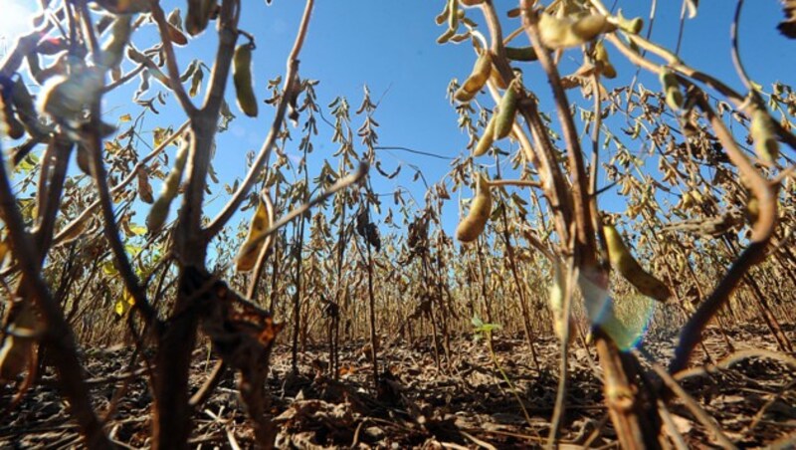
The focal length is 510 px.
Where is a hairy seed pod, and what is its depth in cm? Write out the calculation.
Position in the image: (168, 190)
Opposite edges: (150, 233), (189, 139)
Span in the image = sqrt((189 - 150)**2 + (233 - 139)**2) = 102 px
True span ~ 4.8 cm
Distance = focal length * true span / span in the image = 510 * 4.8 / 102 = 24.0 cm
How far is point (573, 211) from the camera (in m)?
0.237
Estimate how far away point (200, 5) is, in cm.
24.4
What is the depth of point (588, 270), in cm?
22.3
